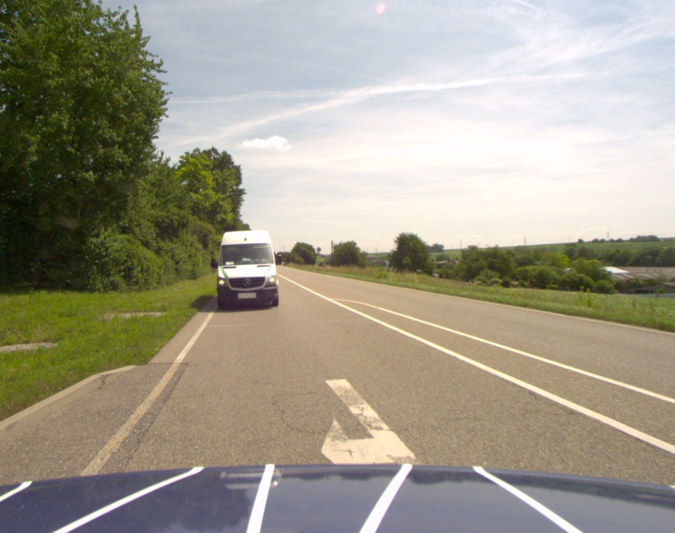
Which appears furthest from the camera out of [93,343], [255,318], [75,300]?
[75,300]

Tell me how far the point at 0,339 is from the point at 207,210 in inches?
1738

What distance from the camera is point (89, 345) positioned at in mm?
7172

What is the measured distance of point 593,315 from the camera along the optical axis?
11534mm

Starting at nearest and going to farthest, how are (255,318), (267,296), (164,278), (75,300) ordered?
1. (255,318)
2. (267,296)
3. (75,300)
4. (164,278)

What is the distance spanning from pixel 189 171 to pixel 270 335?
48.8 m

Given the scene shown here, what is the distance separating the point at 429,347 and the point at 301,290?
12.6 m

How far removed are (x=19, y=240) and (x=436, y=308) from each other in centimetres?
1738

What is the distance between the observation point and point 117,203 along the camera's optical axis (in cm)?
1635

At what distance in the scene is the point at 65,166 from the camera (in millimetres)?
12630

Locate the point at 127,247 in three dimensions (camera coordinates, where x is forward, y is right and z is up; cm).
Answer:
(1574, -886, 82)

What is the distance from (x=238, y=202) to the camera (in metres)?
67.7

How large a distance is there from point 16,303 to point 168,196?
16.0 m

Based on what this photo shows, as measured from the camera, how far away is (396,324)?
33.6 ft

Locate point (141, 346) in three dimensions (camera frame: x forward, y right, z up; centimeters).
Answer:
(705, -368, -149)

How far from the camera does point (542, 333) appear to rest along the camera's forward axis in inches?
370

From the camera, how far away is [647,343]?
8.54 meters

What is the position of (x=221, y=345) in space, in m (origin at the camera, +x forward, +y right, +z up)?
(7.63, -2.30, -1.55)

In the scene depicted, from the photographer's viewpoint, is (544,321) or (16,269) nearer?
(544,321)

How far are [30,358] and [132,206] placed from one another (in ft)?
48.8

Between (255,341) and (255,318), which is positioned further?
(255,318)

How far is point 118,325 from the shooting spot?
9.33 metres

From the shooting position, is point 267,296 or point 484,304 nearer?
point 267,296
